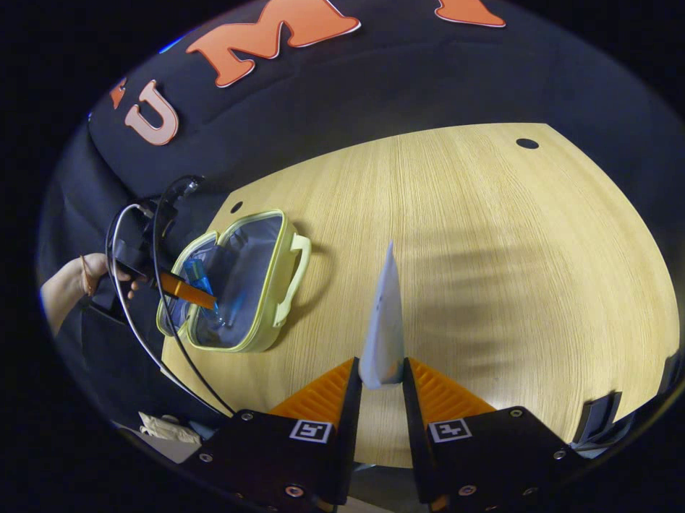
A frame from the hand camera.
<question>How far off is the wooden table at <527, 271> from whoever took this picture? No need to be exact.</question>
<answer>9 inches</answer>
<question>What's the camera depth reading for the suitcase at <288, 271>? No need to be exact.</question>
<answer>14 inches</answer>
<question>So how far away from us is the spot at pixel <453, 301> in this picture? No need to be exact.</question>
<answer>10 inches</answer>
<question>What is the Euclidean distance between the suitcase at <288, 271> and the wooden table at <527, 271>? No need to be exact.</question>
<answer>14 inches</answer>
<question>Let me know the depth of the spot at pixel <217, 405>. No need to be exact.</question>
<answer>13 inches</answer>
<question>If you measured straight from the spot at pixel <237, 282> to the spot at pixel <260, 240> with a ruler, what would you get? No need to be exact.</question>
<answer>4 inches</answer>
